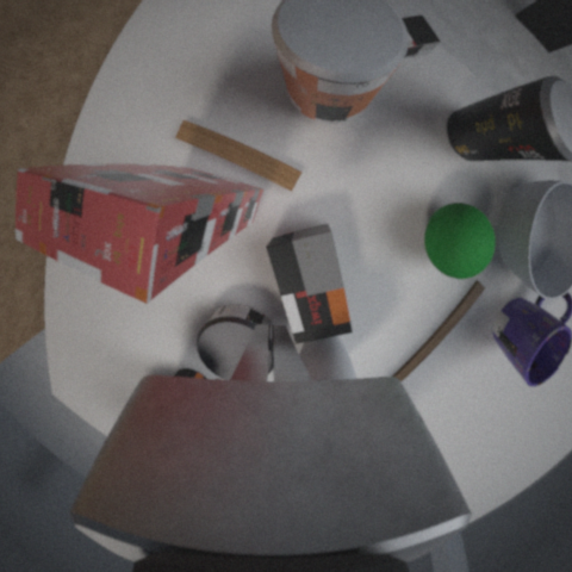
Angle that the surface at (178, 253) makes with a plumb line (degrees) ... 0
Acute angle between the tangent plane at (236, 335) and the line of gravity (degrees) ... 90
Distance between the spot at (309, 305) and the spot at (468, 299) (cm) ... 18.1
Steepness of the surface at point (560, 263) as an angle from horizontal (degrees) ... 83
